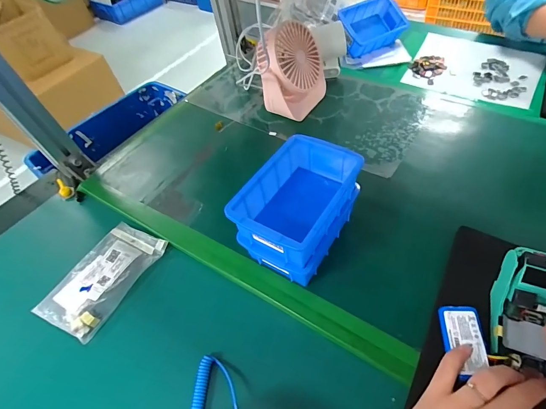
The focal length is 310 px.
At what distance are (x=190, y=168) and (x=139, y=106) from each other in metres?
0.59

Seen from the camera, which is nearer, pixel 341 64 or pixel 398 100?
pixel 398 100

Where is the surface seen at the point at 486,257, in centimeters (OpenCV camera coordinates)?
(25.6, 6.3, 35.5)

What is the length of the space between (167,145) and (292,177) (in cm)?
25.5

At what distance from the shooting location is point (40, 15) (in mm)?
1584

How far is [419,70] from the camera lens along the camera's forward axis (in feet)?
2.05

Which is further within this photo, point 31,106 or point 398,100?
point 398,100

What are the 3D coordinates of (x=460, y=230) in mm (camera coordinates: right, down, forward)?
(236, 32, 374)

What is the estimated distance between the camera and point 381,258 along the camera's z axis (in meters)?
0.40

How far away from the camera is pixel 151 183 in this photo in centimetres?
49.9

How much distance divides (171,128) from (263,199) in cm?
29.9

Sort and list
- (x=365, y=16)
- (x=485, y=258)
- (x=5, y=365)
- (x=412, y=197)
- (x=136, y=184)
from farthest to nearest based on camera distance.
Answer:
(x=365, y=16) > (x=5, y=365) > (x=136, y=184) > (x=412, y=197) > (x=485, y=258)

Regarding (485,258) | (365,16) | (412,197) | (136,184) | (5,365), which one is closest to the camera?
(485,258)

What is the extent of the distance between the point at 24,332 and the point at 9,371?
8.8 cm

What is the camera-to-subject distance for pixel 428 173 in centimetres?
45.7

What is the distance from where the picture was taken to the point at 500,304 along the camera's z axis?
29.2cm

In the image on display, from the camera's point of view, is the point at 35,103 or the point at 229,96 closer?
the point at 35,103

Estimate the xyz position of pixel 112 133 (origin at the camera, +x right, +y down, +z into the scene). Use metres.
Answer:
(-0.465, -0.209, 0.957)

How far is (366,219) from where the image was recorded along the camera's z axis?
423 millimetres

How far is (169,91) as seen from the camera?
96.6 centimetres

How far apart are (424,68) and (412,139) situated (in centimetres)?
23.5

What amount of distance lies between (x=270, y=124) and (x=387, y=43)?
0.37 metres

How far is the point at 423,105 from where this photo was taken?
1.763ft
